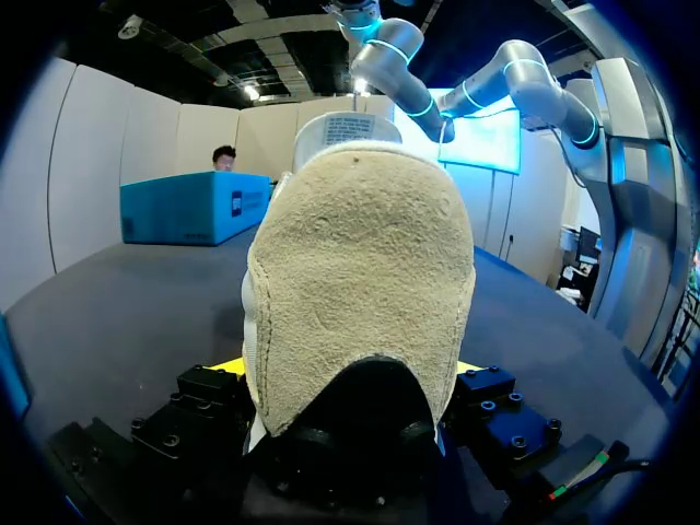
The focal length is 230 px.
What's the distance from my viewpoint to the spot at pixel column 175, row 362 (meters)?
0.118
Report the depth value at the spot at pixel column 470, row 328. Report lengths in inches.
7.9
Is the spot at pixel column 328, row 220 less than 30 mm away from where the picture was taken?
No.
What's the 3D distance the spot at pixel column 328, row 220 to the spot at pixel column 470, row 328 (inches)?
7.9
